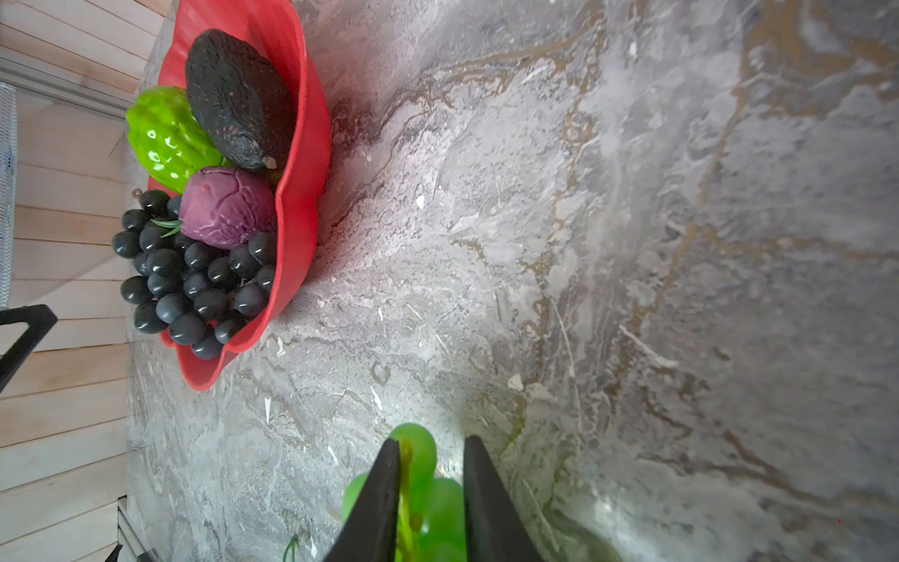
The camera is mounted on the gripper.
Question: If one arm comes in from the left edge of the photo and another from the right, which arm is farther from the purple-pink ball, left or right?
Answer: right

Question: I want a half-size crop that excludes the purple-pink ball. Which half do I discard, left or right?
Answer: left

